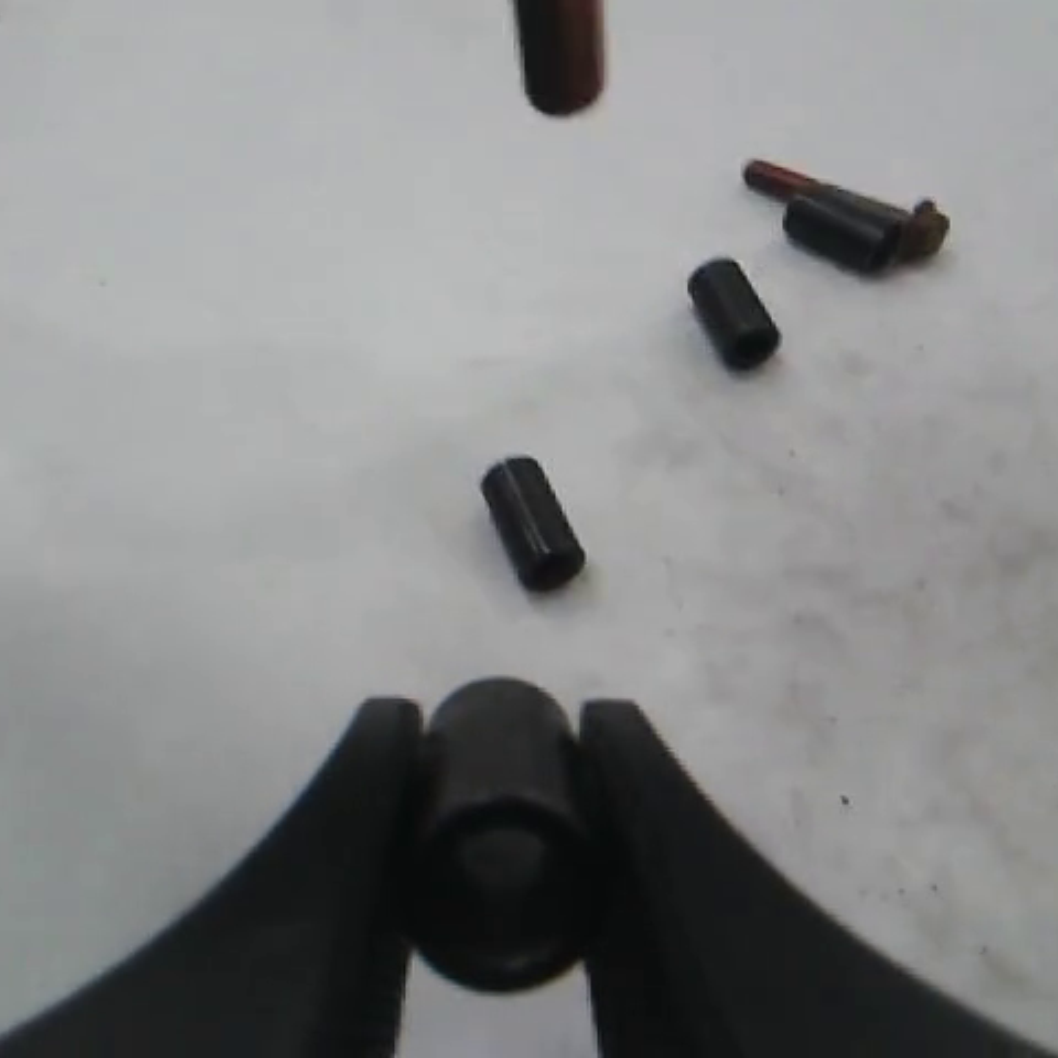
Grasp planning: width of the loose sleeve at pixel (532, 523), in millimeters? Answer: 18 mm, roughly.
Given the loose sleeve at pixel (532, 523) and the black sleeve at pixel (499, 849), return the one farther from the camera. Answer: It would be the loose sleeve.
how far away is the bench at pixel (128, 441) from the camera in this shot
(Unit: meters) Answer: 0.327 m, roughly.
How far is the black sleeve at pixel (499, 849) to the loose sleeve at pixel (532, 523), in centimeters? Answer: approx 18.6 cm
